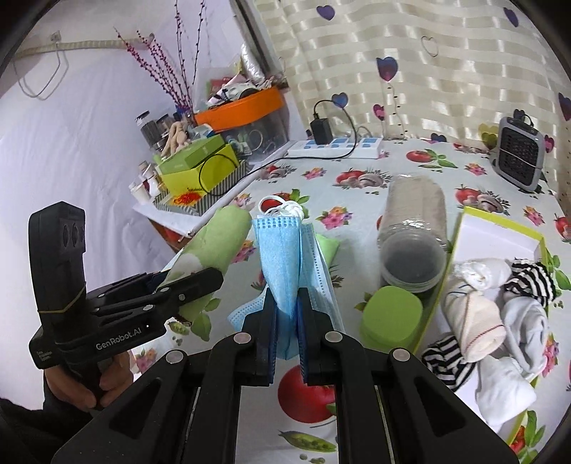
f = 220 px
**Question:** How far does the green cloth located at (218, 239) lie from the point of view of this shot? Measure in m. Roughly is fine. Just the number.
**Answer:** 0.18

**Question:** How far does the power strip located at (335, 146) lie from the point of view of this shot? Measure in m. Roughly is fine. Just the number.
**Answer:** 0.50

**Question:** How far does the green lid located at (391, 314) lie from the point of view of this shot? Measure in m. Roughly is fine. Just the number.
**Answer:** 0.15

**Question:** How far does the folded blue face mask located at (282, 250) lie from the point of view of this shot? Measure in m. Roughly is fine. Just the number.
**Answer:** 0.12

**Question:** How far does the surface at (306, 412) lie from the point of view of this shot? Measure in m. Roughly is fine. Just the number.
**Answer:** 0.16

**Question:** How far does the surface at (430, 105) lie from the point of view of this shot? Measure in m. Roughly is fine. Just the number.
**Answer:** 0.37

